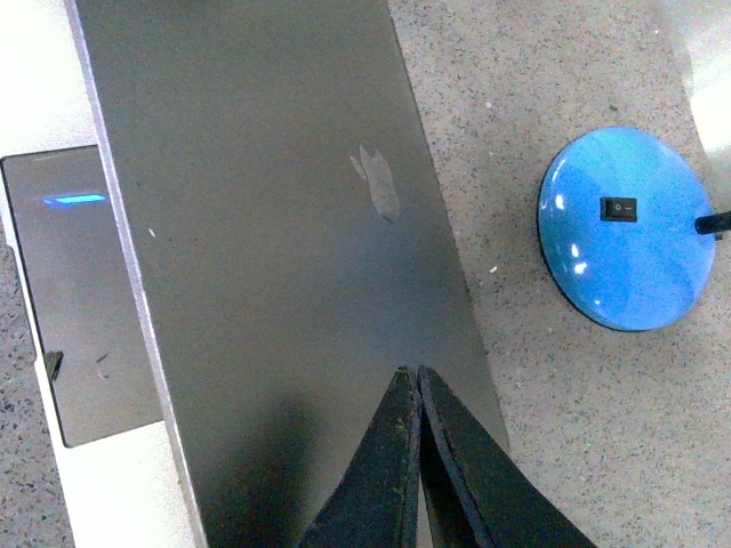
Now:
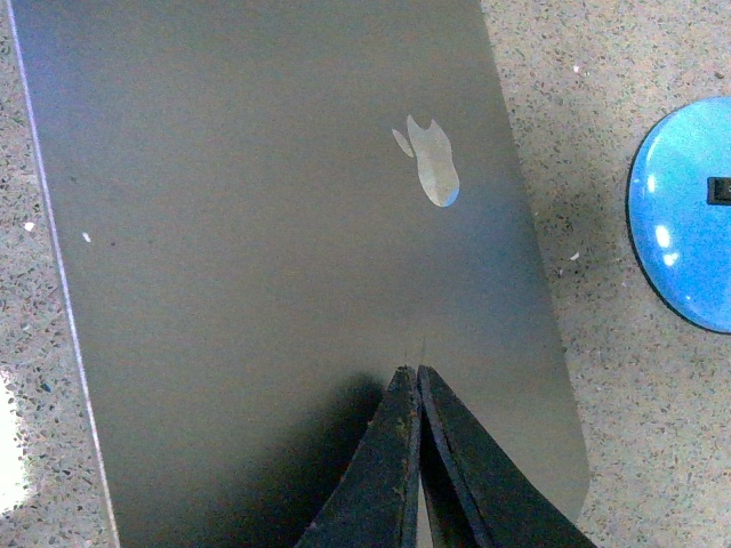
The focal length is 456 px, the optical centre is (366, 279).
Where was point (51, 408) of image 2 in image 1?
[15, 426]
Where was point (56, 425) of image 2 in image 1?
[20, 442]
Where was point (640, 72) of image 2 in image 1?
[545, 106]
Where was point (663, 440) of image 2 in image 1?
[577, 427]
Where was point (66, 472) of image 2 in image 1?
[30, 485]
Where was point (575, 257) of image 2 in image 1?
[493, 270]
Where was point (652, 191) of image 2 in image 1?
[560, 208]
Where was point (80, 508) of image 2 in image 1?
[44, 518]
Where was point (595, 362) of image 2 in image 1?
[515, 362]
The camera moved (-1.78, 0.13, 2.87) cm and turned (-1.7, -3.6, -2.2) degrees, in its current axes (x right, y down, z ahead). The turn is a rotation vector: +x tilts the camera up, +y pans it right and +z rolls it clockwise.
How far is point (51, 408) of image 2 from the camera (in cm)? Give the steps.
In image 1: (15, 426)
Lens distortion: small
Corrected for the turn = (15, 426) rotated by (1.7, 3.6, 2.2) degrees = (56, 393)
Shift in y = 393 - 408 = -15 px
Pixels from centre = 393 - 279 = 114 px
Depth = (focal length * move down - pixels from centre * move ahead) / shift = (456 * 0.13 - 114 * 2.87) / (-15) = (59.28 - 327.18) / (-15) = -267.9 / (-15) = 17.9 cm
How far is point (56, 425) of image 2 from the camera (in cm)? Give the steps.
In image 1: (20, 442)
Lens distortion: small
Corrected for the turn = (20, 442) rotated by (1.7, 3.6, 2.2) degrees = (61, 408)
Shift in y = 408 - 425 = -17 px
Pixels from centre = 408 - 279 = 129 px
Depth = (focal length * move down - pixels from centre * move ahead) / shift = (456 * 0.13 - 129 * 2.87) / (-17) = (59.28 - 370.23) / (-17) = -310.95 / (-17) = 18.3 cm
